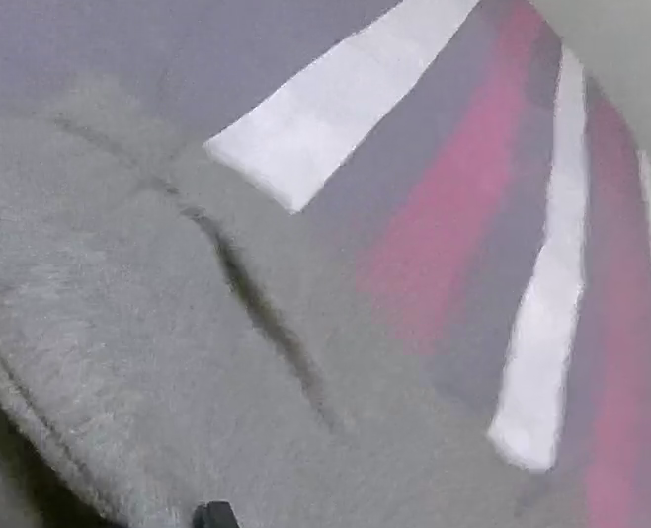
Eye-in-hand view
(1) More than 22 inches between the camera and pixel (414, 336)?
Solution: no
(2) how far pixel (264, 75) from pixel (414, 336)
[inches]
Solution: 6.0 inches
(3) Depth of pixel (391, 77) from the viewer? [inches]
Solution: 19.6 inches
